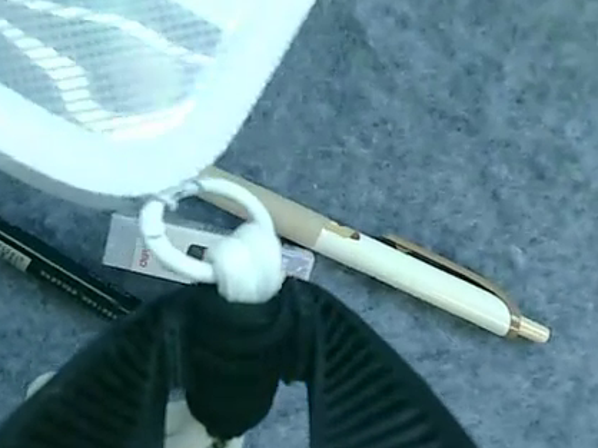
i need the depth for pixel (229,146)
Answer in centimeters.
roughly 19.3 cm
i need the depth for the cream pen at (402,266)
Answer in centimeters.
roughly 19.3 cm
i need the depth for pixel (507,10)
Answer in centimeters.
roughly 18.6 cm
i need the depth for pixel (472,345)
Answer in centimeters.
roughly 20.8 cm
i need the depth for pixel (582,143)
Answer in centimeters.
roughly 19.4 cm
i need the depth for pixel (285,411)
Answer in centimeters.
roughly 21.1 cm
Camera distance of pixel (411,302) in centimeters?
roughly 20.4 cm
